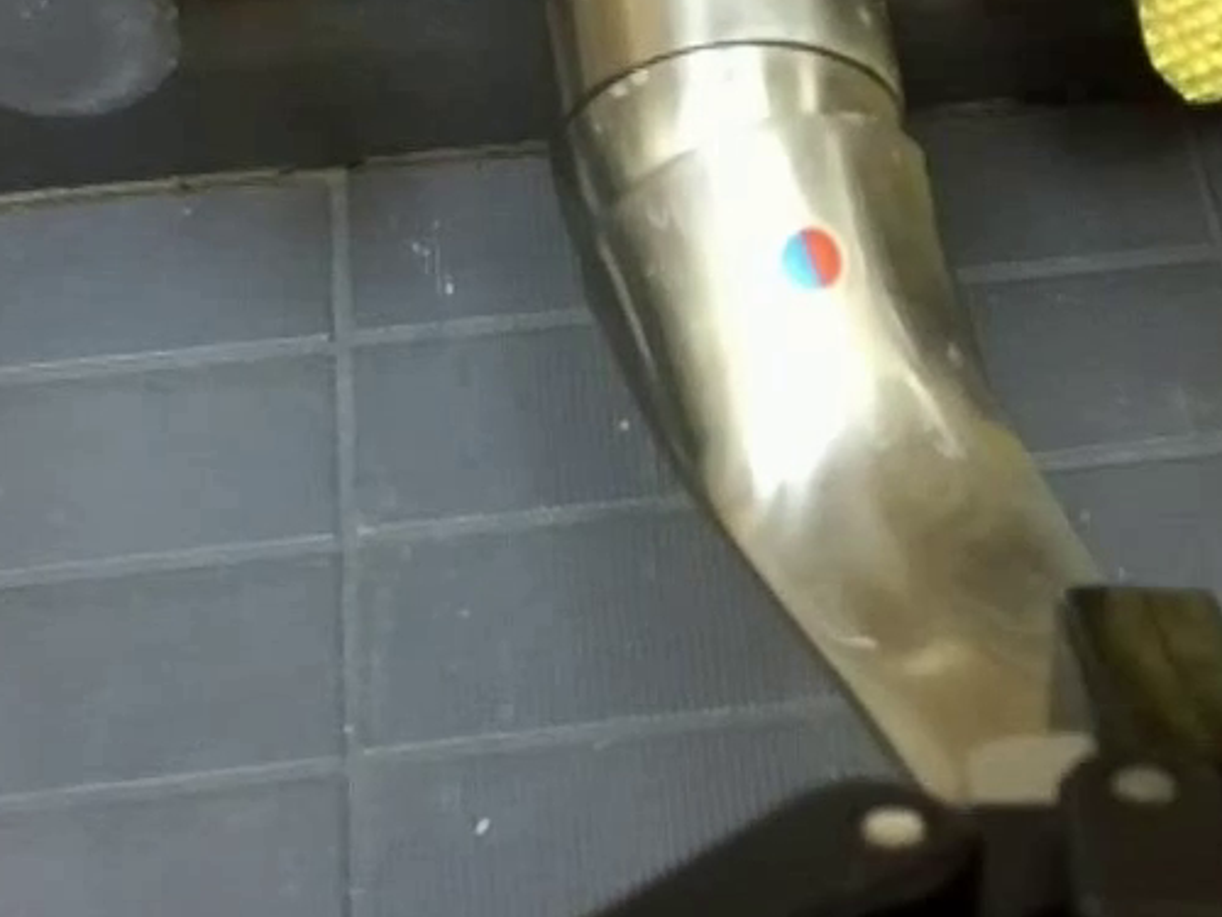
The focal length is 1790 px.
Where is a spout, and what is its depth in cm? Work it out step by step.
Position in the image: (744, 165)
Edge pixels: (685, 481), (971, 360)
Apparent size = sqrt((971 - 685)^2 + (481 - 360)^2) = 311 px
Physical size: about 4.1 cm
Distance from the camera = focal length * physical size / apparent size = 1790 * 4.1 / 311 = 23.6 cm
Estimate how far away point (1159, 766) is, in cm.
12.9
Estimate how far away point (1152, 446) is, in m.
0.382
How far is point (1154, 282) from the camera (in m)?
0.401
